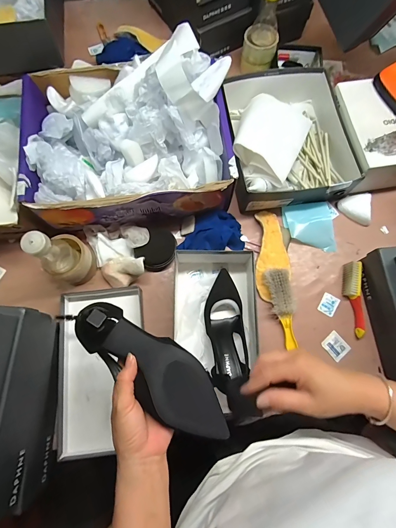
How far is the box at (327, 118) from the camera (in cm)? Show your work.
Opposite edges: (282, 69), (301, 203)
Physical size across the view: about 31.3 cm
Size in the image = sqrt((301 - 282)^2 + (203 - 69)^2) = 135 px
Focal length: about 290 px
Distance from the camera = focal length * physical size / size in the image = 290 * 31.3 / 135 = 67.2 cm
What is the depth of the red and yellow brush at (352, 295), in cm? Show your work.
Opposite edges: (352, 261), (357, 339)
Physical size across the view: about 16.4 cm
Size in the image = sqrt((357 - 352)^2 + (339 - 261)^2) = 78 px
Distance from the camera = focal length * physical size / size in the image = 290 * 16.4 / 78 = 61.0 cm
